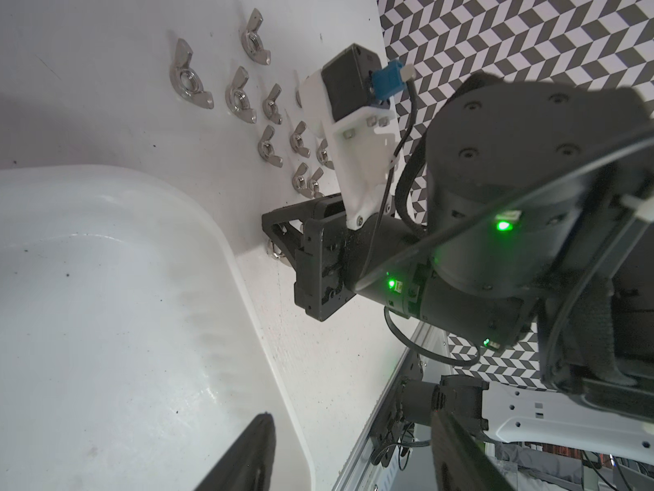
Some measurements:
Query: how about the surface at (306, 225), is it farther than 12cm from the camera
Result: Yes
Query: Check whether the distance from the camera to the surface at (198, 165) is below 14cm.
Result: No
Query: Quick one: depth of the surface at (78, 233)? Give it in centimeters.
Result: 15.3cm
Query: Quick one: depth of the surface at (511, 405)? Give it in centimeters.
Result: 33.8cm
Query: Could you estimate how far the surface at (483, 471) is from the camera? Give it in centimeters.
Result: 6.1cm
